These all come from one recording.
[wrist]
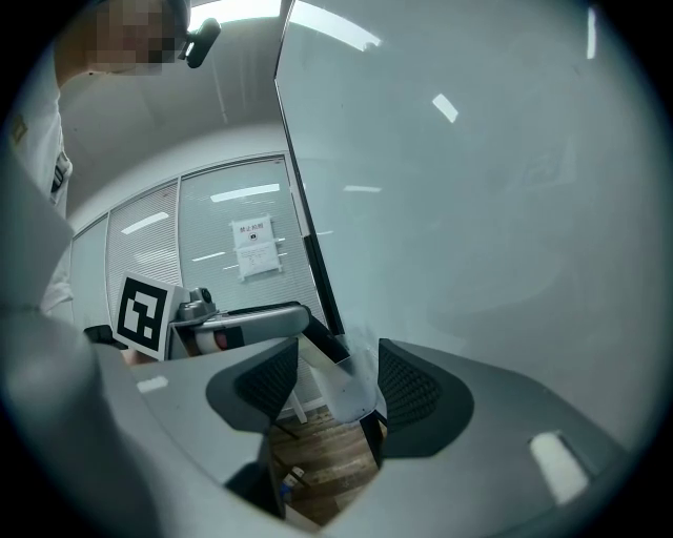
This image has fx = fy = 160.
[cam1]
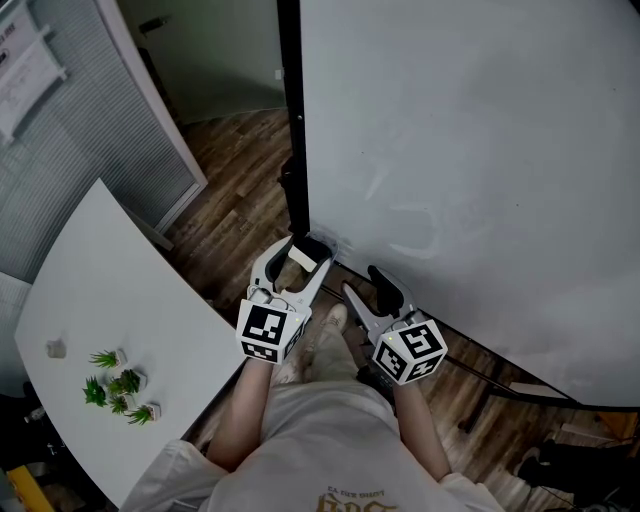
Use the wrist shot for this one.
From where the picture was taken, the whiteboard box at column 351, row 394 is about 6.0 inches away.
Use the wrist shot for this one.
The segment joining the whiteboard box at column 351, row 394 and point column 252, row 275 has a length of 46.6 inches.
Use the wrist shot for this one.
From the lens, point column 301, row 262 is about 49.5 inches away.
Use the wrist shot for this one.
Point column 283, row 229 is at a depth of 49.1 inches.
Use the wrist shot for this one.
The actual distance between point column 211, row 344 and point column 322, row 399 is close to 58.9 inches.
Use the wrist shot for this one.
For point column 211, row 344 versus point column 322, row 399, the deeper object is point column 322, row 399.
